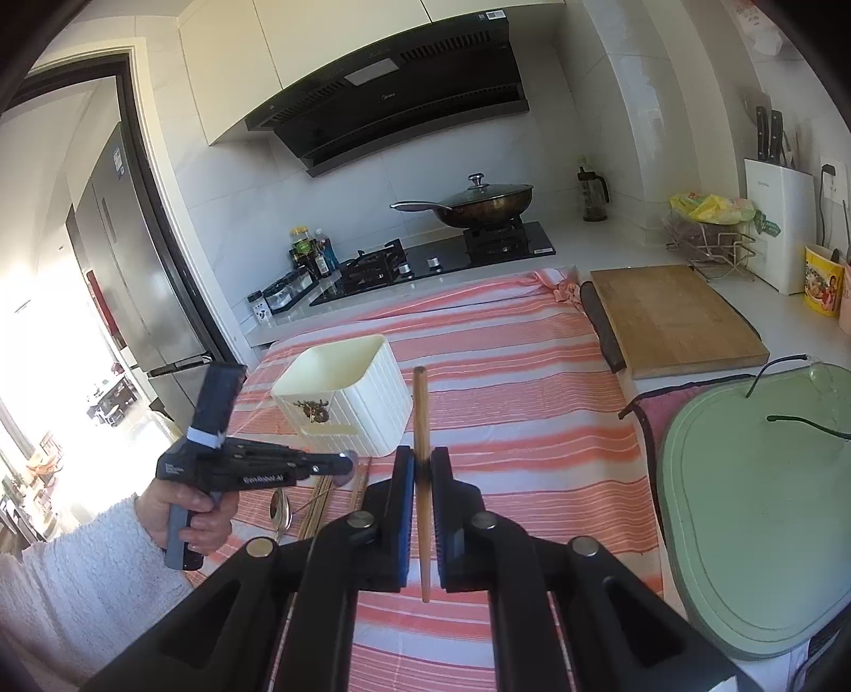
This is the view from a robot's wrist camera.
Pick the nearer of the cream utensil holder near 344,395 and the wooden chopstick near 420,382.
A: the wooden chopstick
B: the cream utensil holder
A
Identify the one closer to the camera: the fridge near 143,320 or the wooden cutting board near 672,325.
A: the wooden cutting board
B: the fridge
A
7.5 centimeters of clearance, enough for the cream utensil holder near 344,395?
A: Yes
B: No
B
